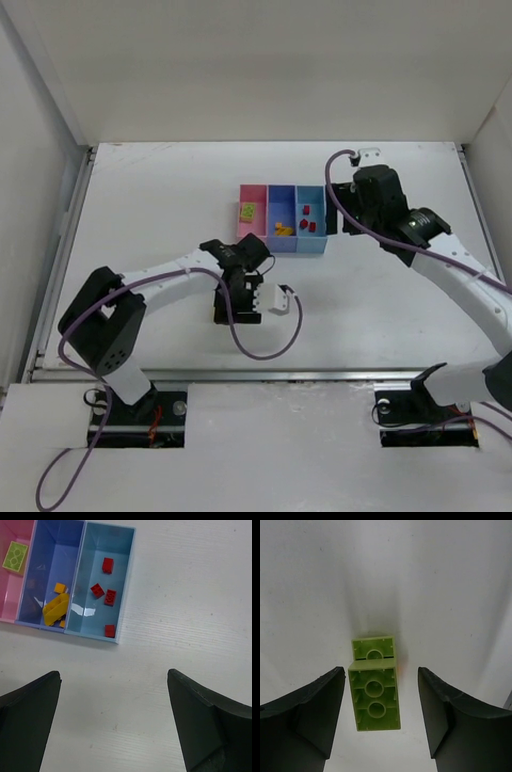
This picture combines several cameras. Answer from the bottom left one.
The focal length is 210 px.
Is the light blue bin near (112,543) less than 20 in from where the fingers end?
yes
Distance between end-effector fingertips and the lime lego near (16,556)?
Around 12.6 in to the lime lego near (16,556).
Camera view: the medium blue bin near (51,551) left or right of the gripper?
Looks like left.
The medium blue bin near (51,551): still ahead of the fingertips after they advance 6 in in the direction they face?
yes
